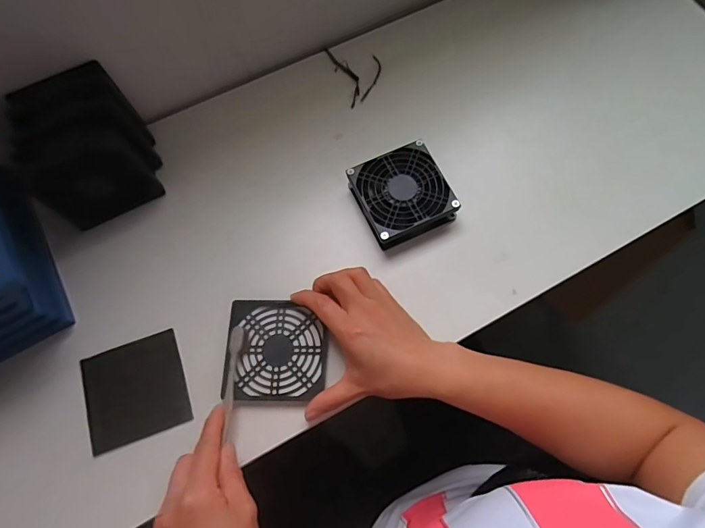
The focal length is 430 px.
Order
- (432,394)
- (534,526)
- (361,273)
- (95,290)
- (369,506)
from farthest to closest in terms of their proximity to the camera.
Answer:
(369,506), (95,290), (361,273), (432,394), (534,526)

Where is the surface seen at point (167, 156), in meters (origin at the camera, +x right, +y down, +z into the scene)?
(-0.213, -0.124, 0.508)

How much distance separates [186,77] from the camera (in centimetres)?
51.5

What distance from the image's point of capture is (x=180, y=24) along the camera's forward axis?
48.9cm

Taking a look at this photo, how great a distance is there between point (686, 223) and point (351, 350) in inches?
19.99

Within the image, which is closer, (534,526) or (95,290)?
(534,526)

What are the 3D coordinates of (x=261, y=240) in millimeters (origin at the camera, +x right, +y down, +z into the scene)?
(-100, -26, 476)

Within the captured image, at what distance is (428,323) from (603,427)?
0.560 ft

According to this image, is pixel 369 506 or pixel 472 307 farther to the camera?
pixel 369 506

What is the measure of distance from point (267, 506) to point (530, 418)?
1.427ft

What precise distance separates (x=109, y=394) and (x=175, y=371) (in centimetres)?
6.5

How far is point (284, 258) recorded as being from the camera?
0.47m

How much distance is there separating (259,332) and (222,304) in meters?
0.05

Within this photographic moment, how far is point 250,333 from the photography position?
0.43m

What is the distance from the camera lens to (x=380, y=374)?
1.209 feet

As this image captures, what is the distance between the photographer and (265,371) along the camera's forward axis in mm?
422

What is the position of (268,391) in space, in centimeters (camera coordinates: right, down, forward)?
(-8.0, 12.3, 41.4)

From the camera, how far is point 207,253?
0.47 meters

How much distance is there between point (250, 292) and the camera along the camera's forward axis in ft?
1.48

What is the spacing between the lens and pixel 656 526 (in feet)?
0.76

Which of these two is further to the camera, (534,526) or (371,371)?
(371,371)

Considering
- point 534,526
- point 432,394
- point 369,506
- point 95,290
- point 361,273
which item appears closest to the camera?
point 534,526

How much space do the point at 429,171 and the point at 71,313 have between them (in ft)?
1.29
